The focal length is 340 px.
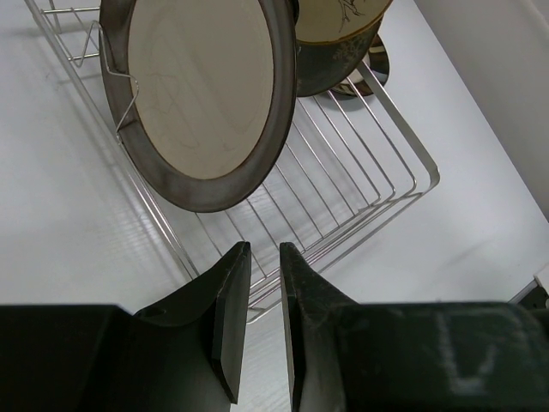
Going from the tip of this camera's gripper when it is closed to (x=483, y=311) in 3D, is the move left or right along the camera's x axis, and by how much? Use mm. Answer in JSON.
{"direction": "right", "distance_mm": 27}

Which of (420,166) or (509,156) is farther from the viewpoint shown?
(509,156)

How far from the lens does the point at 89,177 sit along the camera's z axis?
33.4 centimetres

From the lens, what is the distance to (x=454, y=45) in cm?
75.0

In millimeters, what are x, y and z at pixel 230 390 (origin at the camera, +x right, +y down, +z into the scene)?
(-13, 50, 92)

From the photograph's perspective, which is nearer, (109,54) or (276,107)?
(276,107)

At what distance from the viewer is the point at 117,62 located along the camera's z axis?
1.023ft

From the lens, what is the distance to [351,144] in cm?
49.8

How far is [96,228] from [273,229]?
185 millimetres

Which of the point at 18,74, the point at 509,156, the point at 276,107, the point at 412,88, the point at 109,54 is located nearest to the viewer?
the point at 276,107

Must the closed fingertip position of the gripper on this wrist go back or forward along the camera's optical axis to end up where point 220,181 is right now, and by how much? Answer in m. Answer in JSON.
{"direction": "forward", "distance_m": 0.123}

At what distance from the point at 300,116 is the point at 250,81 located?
260 millimetres

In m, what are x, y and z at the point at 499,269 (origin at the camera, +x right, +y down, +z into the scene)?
(0.366, 0.095, 0.546)

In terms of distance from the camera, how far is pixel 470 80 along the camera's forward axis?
0.742 meters

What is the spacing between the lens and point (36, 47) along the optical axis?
0.359m

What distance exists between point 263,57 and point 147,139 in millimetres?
163

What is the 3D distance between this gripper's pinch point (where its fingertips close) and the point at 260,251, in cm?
23.3

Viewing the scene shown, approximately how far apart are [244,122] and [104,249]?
188 mm

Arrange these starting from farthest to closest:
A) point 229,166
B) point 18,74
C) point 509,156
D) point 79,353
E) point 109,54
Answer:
point 509,156
point 18,74
point 109,54
point 229,166
point 79,353

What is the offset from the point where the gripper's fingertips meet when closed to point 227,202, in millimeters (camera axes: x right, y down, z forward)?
(-33, -23, 118)

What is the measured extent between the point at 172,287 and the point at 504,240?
1.828 feet

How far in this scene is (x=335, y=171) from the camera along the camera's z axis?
0.466m

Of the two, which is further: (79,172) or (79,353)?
(79,172)

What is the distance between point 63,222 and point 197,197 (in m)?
0.134

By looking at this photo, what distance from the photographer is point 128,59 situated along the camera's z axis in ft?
1.016

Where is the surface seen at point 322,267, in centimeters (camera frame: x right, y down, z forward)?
(5.7, 6.9, 41.3)

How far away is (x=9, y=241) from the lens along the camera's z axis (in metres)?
0.288
